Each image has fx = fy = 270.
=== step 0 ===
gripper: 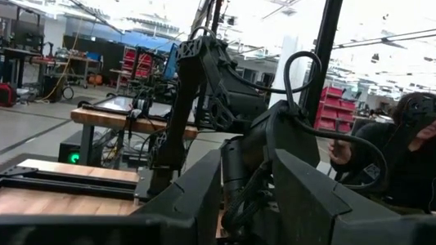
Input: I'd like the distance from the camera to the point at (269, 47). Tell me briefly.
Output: About 525cm from the camera.
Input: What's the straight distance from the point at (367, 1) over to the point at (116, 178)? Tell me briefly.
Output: The distance is about 455cm.
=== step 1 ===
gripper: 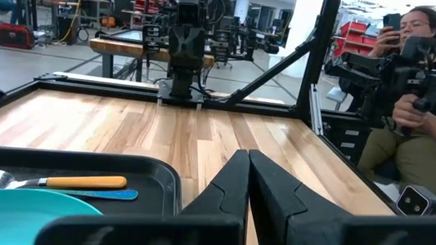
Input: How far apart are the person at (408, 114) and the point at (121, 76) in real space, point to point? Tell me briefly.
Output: Looks like 192cm.
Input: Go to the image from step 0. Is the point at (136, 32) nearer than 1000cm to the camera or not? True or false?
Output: true
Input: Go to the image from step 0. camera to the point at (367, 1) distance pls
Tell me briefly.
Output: Roughly 392cm from the viewpoint.
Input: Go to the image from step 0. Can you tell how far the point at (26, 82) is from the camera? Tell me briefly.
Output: Depth: 506cm.
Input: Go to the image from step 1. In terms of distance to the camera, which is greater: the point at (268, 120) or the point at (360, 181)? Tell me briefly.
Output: Looks like the point at (268, 120).
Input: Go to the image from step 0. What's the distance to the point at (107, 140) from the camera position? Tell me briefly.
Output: Its depth is about 226cm.
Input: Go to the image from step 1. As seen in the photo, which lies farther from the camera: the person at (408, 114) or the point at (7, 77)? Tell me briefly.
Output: The point at (7, 77) lies farther out.
